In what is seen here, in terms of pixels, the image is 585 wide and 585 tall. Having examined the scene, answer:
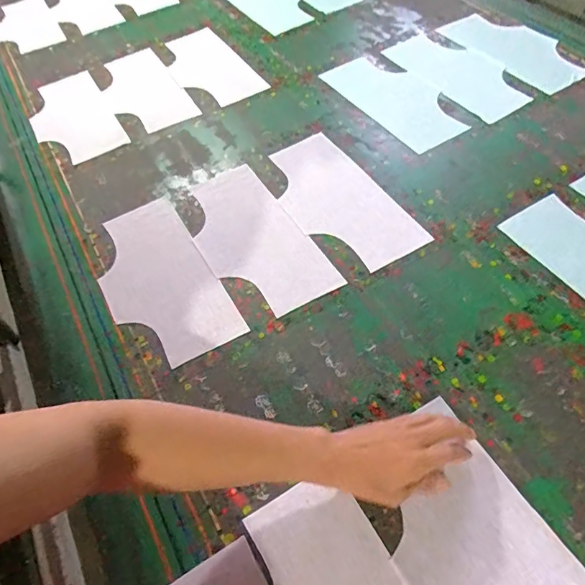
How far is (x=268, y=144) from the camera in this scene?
2.836 feet

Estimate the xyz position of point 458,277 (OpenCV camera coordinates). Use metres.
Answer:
(0.232, -0.021, 0.668)

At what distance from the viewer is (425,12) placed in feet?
3.77

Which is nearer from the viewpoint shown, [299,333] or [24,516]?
[24,516]

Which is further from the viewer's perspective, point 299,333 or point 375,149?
point 375,149

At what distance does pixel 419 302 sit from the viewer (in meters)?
0.65

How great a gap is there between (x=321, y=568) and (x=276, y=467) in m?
0.12

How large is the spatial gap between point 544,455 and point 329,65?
869 millimetres

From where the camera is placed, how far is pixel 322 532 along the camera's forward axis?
0.49 metres

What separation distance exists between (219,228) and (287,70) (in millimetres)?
492

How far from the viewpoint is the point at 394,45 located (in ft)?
3.48

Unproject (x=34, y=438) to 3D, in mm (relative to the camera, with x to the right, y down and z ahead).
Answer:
(-191, 108, 348)

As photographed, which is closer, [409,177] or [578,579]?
[578,579]

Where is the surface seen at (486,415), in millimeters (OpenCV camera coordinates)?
(223, 141, 552)

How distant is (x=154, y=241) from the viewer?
726 mm

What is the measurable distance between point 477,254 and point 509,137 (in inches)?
11.68

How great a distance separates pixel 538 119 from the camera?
869 mm

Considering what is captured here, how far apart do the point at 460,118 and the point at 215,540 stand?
80.2 cm

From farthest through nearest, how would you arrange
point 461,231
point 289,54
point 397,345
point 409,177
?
point 289,54, point 409,177, point 461,231, point 397,345

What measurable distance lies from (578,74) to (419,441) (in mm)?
844

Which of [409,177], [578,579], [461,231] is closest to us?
[578,579]

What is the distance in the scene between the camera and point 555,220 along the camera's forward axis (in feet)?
2.36

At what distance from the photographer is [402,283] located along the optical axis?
0.67m
